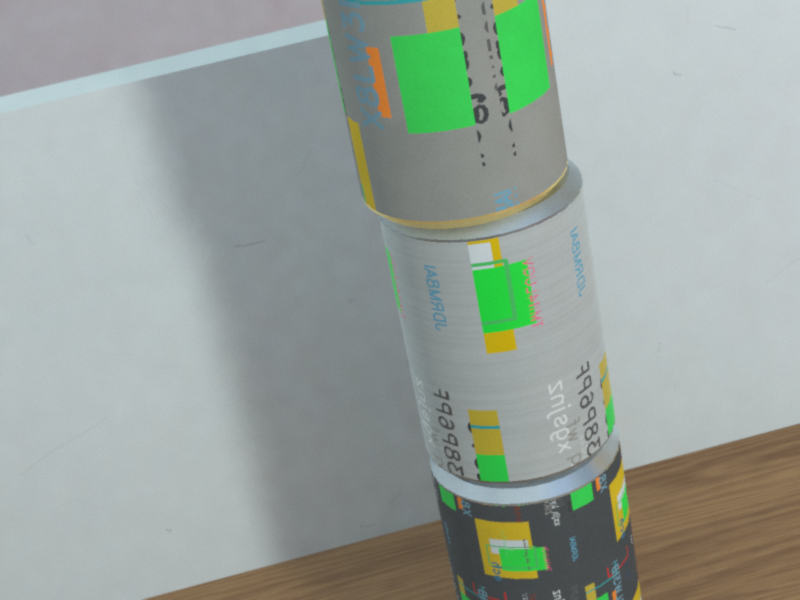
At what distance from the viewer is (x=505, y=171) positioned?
56.6 centimetres

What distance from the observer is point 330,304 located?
0.746 metres

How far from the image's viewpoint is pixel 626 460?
0.815m

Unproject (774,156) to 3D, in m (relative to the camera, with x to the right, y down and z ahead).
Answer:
(0.167, -0.064, 0.758)

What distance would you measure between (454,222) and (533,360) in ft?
0.207

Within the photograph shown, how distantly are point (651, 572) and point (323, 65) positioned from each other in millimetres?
263

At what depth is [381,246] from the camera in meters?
0.739

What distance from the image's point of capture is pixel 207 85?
69.1cm

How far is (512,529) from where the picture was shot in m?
0.634

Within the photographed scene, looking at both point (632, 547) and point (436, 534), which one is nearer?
point (632, 547)

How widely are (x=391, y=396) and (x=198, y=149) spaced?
0.493 feet

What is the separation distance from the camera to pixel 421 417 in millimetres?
643

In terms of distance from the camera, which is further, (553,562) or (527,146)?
(553,562)

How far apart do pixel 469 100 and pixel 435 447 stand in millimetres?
149

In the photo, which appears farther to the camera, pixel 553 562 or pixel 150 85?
pixel 150 85

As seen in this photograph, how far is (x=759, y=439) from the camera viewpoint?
0.820 meters

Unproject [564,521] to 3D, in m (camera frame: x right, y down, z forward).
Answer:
(0.061, 0.083, 0.633)
